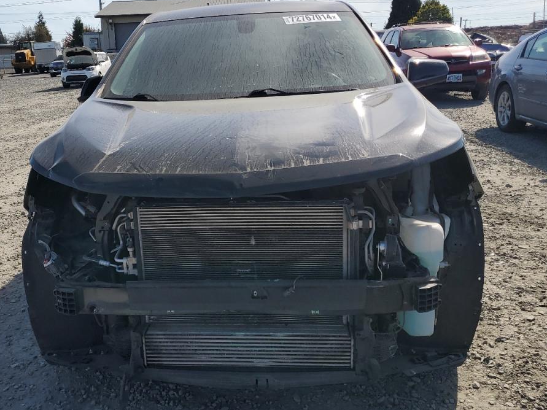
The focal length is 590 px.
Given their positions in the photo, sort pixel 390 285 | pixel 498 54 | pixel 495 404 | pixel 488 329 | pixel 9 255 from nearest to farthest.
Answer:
1. pixel 390 285
2. pixel 495 404
3. pixel 488 329
4. pixel 9 255
5. pixel 498 54

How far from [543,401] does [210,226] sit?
1.72 metres

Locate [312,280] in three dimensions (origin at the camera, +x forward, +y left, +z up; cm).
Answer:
(231, -15, -29)

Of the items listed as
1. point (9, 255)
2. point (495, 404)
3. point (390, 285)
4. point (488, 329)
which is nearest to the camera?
point (390, 285)

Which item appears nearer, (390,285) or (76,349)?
(390,285)

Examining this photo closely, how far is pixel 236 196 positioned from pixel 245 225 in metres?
0.27

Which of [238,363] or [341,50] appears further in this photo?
[341,50]

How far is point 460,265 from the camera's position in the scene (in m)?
2.67

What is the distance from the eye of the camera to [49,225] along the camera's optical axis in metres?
2.65

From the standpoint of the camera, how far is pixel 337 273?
2.41 metres

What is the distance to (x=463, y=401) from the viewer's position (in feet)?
9.14

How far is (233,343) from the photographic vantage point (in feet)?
8.09

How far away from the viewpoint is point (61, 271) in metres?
2.47

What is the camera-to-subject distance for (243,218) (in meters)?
2.35

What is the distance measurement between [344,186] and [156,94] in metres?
1.34

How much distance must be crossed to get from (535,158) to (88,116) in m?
6.27

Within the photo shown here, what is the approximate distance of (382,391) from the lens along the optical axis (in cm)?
286

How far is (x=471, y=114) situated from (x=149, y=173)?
1043 cm

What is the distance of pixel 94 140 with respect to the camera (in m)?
2.56

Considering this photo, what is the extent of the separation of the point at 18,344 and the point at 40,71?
55.9 metres

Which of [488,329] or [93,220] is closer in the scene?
[93,220]

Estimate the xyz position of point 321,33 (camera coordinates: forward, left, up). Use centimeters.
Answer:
(360, -29, 104)

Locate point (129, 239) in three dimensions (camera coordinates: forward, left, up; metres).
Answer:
(2.47, 0.61, -0.14)
